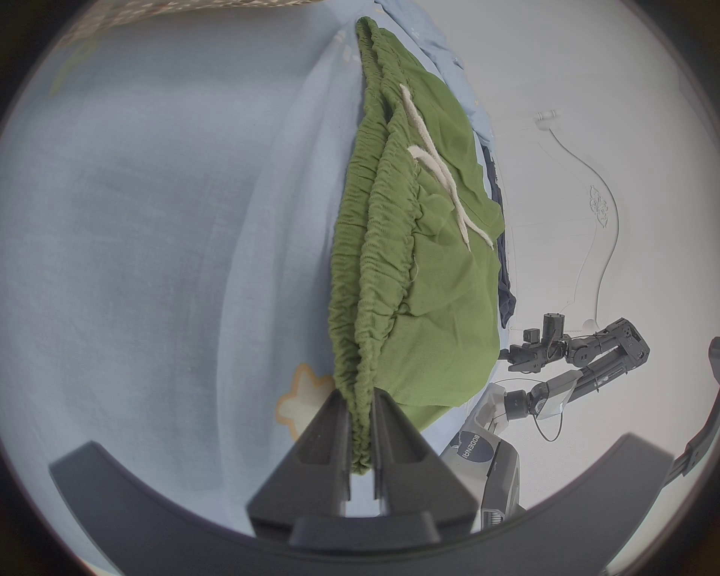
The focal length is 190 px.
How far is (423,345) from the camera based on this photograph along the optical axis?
0.11m

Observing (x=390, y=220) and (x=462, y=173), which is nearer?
(x=390, y=220)

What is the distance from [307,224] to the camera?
0.08 m

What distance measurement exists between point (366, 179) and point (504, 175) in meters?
1.30

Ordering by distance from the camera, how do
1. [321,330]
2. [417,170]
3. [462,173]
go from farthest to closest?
[462,173] → [417,170] → [321,330]

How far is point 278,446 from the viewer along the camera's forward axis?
68 millimetres

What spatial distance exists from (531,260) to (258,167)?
1147 mm

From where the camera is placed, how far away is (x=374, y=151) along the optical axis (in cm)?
9.9

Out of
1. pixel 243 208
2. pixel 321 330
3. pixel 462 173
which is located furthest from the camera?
pixel 462 173

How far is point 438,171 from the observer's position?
5.43 inches

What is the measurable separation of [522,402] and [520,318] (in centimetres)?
55.5

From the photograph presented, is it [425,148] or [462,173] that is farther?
[462,173]

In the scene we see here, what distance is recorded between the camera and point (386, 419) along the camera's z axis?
63 millimetres

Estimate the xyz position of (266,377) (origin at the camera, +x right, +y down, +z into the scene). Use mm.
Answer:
(-36, 34, 66)

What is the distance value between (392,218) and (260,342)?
0.08 metres

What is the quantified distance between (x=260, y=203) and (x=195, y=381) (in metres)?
0.07

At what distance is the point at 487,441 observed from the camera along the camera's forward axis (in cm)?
23.7

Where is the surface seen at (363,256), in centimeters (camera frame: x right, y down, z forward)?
(0.2, -1.4, 8.7)

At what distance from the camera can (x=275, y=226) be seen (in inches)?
2.74

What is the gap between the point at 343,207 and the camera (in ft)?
0.30

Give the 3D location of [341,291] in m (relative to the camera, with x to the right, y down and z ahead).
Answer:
(-0.008, 0.002, 0.087)

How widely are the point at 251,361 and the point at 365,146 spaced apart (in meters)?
0.12

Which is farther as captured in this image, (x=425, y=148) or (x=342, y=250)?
(x=425, y=148)
